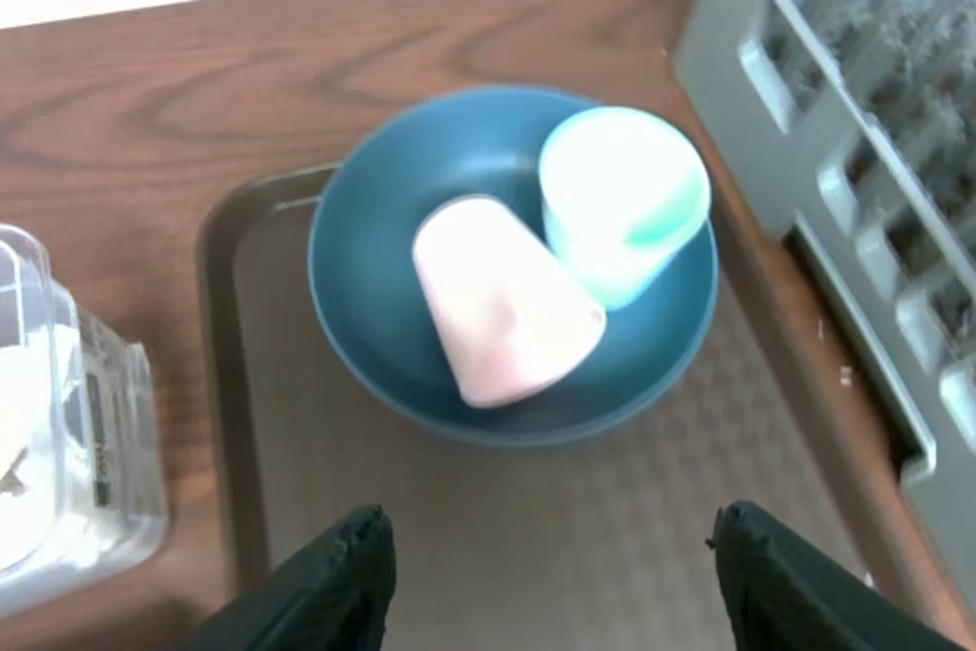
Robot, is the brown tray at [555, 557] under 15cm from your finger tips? No
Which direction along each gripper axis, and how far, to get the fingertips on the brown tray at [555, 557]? Right 0.3cm / down 15.1cm / forward 13.3cm
